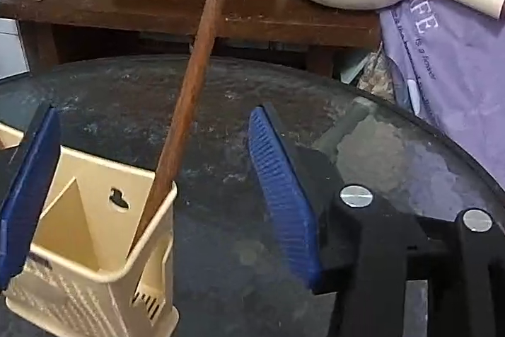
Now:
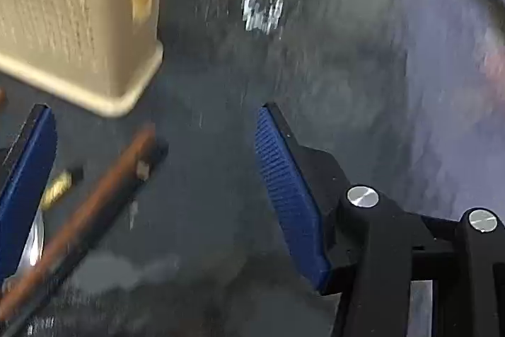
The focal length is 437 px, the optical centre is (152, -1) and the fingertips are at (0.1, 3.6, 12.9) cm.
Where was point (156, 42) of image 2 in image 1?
[172, 309]
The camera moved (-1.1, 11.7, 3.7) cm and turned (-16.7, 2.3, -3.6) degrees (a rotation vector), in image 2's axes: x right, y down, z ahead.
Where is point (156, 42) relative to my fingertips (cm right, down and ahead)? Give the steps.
In image 1: (172, 309)
Lens distortion: too large to triangulate
Estimated depth ≈ 29.1 cm
Right of the camera = (x − centre x) × depth ÷ focal length = (156 − 152) × 29.1 ÷ 437 = 0.3 cm
Down from the camera = (y − centre y) × depth ÷ focal length = (42 − (-1)) × 29.1 ÷ 437 = 2.9 cm
Offset = (right, down, depth) − fingertips = (0.3, 2.9, 29.1) − (0.1, 3.6, 12.9) = (0.2, -0.7, 16.2) cm
Between the fingers? no
